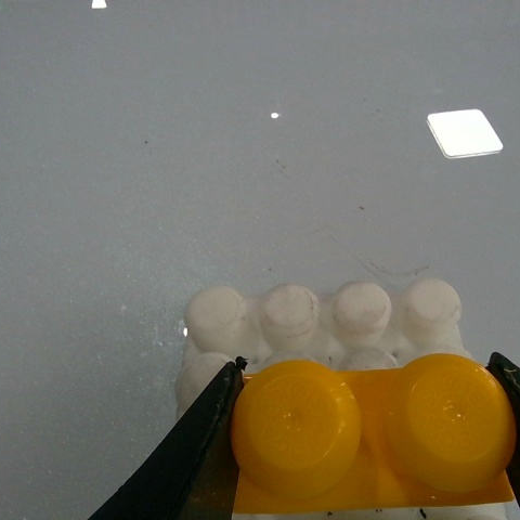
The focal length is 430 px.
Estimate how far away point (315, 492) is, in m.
0.08
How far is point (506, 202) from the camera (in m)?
0.26
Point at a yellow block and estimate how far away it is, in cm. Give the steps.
Pixel: (419, 433)
Endpoints: (232, 439), (513, 426)
Size in pixels = sqrt((513 - 232)**2 + (439 - 426)**2) = 281 px
Physical size ~ 5.4 cm
Distance = focal length * physical size / size in pixels = 430 * 5.4 / 281 = 8.3 cm
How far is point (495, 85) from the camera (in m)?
0.34
